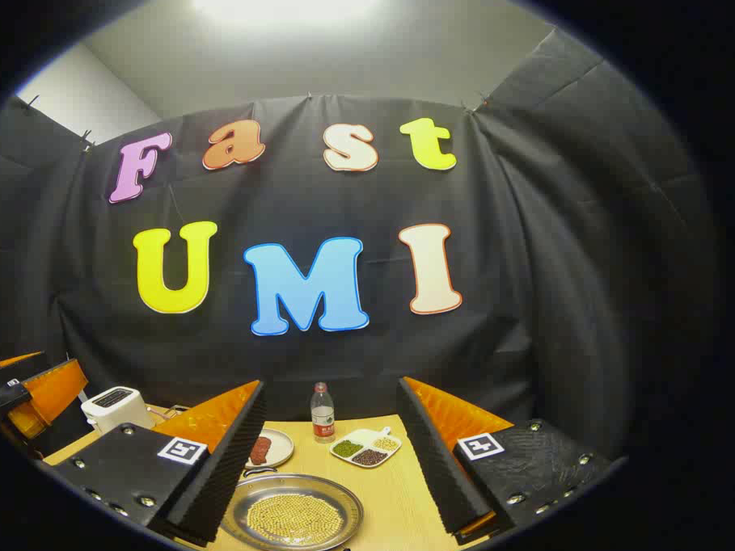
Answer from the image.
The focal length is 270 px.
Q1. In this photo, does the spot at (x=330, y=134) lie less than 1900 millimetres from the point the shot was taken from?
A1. Yes.

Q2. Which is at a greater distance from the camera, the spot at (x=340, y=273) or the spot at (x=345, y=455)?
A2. The spot at (x=340, y=273).

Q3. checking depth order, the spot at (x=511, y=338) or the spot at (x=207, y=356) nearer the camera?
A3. The spot at (x=207, y=356), I think.

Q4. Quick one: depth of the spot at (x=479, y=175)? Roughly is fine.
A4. Around 836 millimetres.

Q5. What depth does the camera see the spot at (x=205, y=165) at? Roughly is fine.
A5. It's roughly 700 millimetres from the lens.

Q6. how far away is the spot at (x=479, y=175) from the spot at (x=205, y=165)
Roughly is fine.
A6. Just about 979 millimetres.

